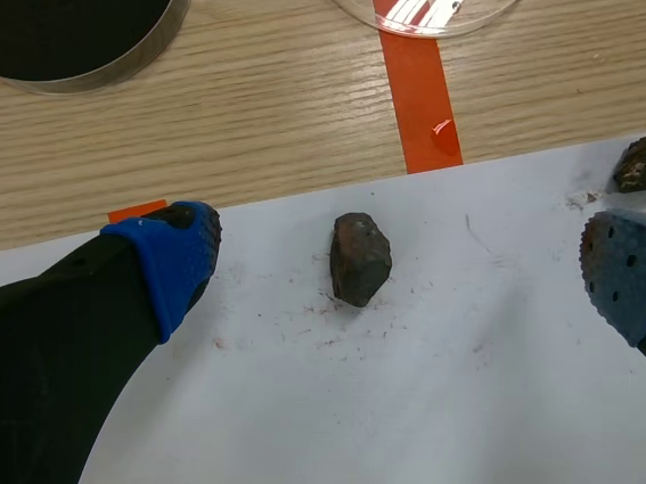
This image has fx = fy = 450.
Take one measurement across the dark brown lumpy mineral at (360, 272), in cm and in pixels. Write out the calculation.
True size ≈ 2.9 cm
Endpoints: (360, 213), (360, 306)
Apparent size = 306 − 213 = 93 px
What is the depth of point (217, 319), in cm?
14.5
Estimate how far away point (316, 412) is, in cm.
14.5
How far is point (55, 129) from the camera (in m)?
0.147
